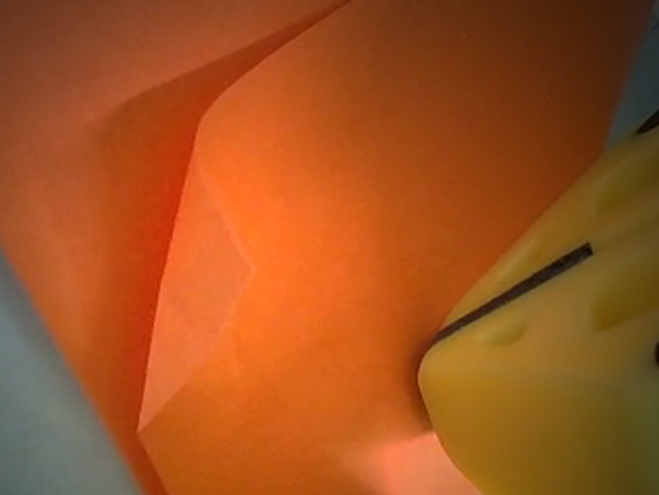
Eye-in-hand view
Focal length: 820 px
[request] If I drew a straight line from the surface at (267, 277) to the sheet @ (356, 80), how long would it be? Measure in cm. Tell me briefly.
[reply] 2.0 cm
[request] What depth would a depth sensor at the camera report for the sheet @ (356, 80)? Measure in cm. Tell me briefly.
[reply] I'd estimate 7.5 cm.
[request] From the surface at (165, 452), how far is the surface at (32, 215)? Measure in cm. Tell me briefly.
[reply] Looks like 2.4 cm.
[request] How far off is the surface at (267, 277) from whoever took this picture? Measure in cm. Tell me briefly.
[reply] Close to 7.4 cm.
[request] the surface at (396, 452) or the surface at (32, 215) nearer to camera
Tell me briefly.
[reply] The surface at (32, 215) is closest.
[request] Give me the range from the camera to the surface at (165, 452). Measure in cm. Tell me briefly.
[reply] I'd say 7.3 cm.
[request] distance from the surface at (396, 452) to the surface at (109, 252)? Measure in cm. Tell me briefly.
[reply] About 3.9 cm apart.
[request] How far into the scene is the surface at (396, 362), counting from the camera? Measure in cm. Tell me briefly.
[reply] The surface at (396, 362) sits about 8.5 cm away.
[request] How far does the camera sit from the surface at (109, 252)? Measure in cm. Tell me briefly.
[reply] Close to 6.7 cm.
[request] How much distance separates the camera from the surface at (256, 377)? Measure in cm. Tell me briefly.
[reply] Its depth is about 7.6 cm.
